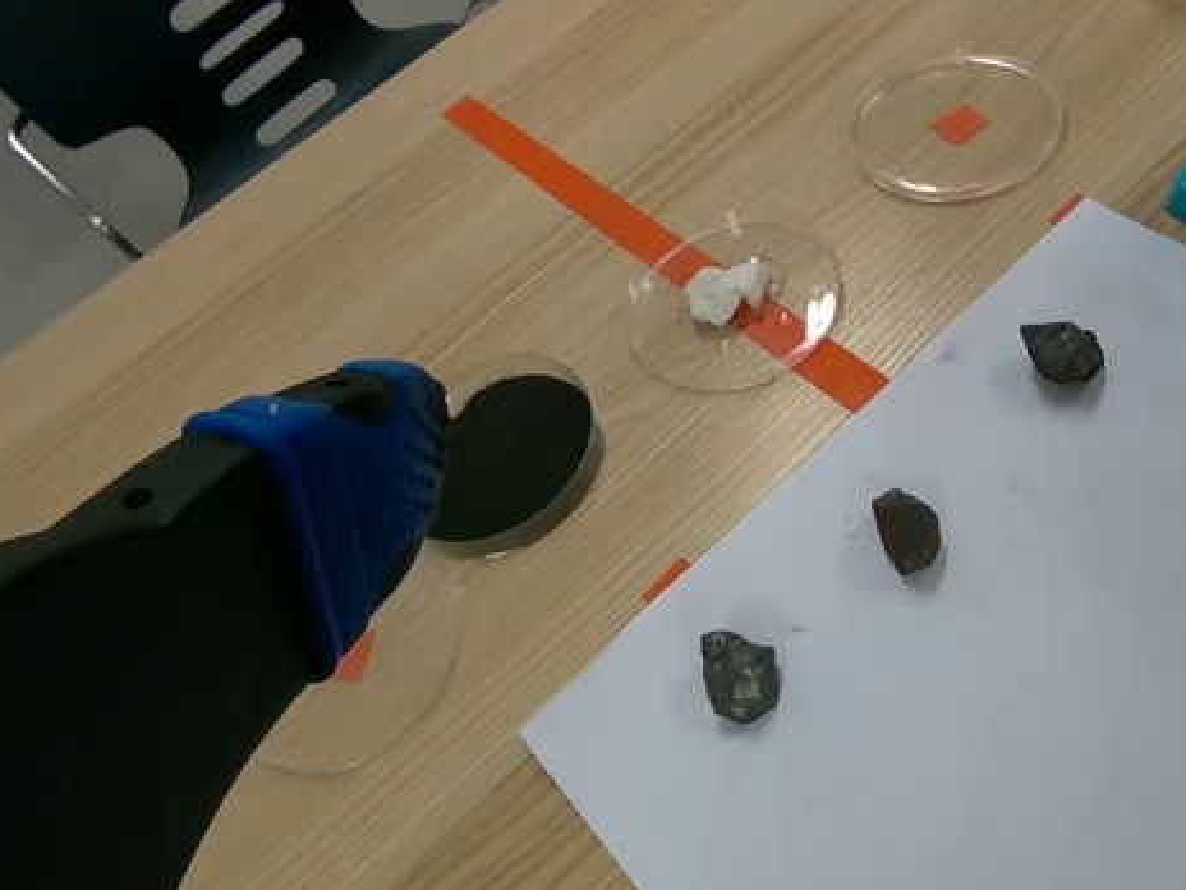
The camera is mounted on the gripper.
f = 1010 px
Prompt: If a spotlight crossed the photo starting at the right edge, would it light the dark grey mineral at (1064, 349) before or after lighting the centre?
Options: after | before
Response: before

Prompt: Suppose a robot must pull the dark grey mineral, not push it, so it ends up further off-centre in the image. Which side of the dark grey mineral should the gripper hold, left or right?
Options: right | left
Response: right

